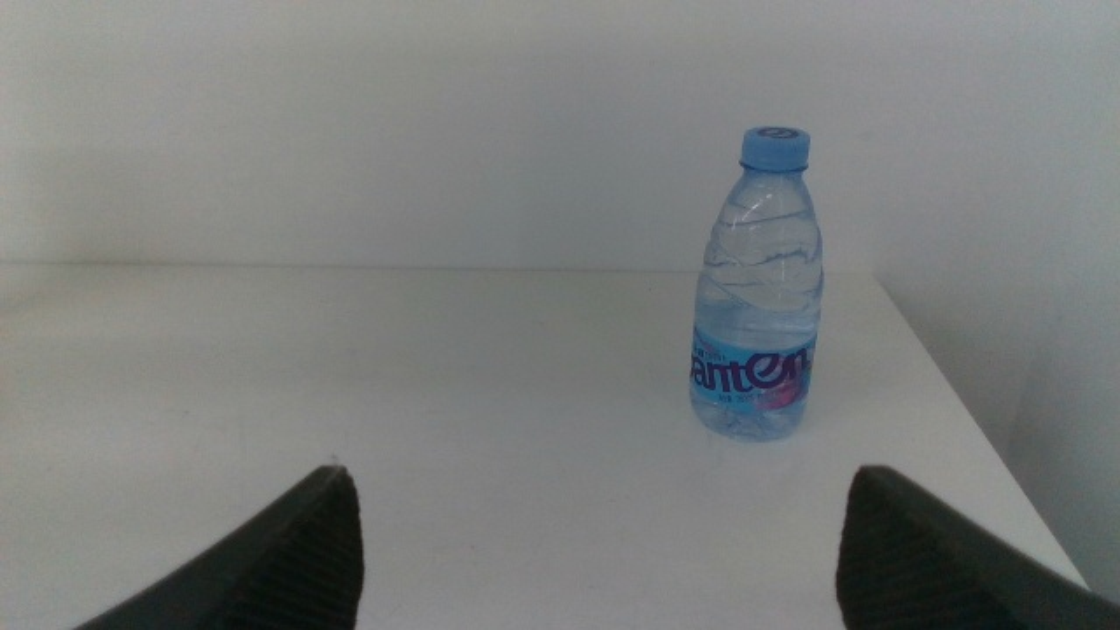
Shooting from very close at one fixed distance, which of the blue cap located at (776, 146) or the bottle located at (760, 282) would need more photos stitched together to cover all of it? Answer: The bottle
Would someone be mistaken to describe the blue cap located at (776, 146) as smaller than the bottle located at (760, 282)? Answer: No
